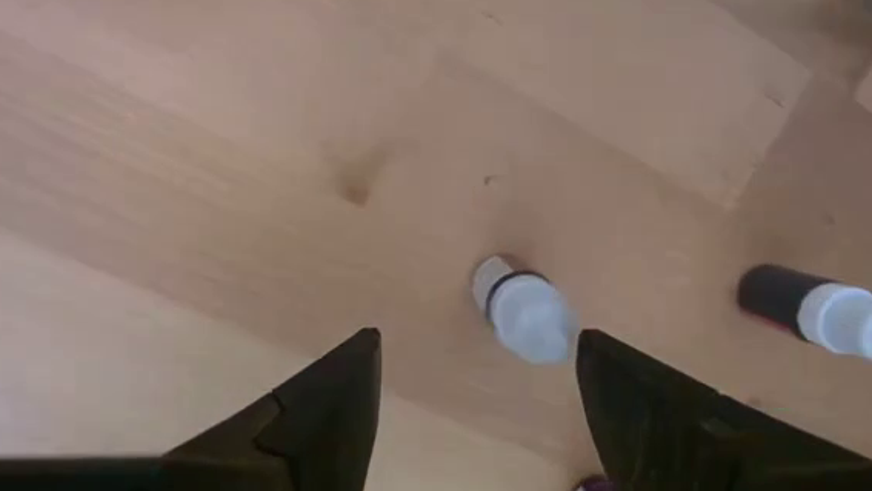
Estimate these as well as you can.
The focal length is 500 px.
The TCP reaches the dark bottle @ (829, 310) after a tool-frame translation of 9.1 cm right, 0.0 cm up and 2.2 cm forward.
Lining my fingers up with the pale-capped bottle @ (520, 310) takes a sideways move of 0.7 cm right.
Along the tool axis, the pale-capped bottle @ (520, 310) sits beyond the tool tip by 0.8 cm.
